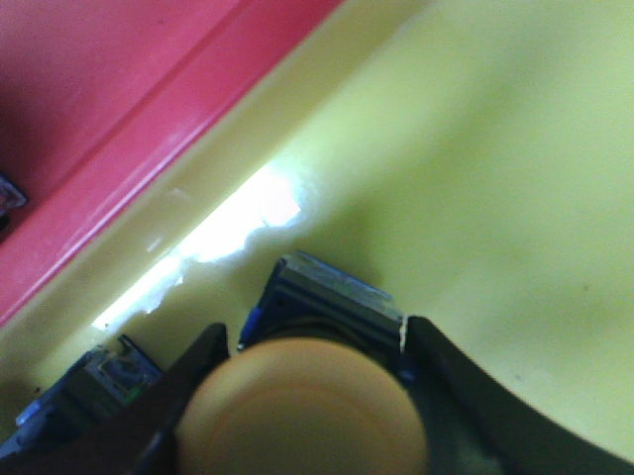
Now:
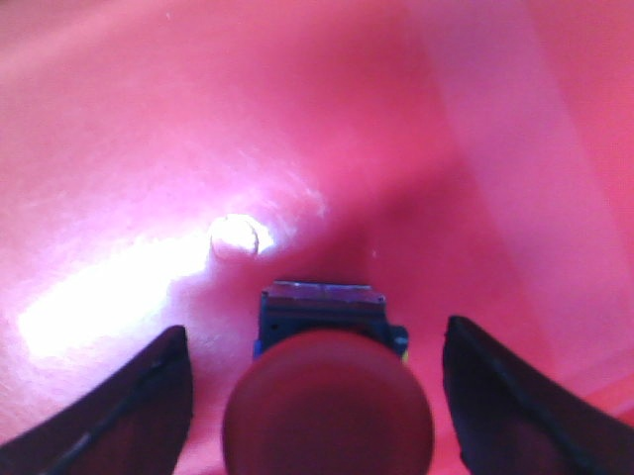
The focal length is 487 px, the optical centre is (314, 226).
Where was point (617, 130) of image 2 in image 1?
out of view
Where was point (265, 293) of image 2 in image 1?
moved
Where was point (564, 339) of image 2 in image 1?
out of view
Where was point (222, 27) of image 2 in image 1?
out of view
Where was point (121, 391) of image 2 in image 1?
on the gripper
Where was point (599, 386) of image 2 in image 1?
out of view
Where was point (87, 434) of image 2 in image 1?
on the gripper
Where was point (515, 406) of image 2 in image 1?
on the gripper
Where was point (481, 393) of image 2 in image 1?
on the gripper
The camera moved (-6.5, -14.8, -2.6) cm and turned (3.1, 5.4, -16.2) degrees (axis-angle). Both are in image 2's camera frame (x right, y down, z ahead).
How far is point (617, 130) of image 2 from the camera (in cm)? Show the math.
Match in image 1: out of view, so can't triangulate
Depth by eye ≈ 15.9 cm
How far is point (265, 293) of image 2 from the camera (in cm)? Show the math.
Match in image 1: it moved, so can't triangulate
Depth by eye ≈ 13.0 cm
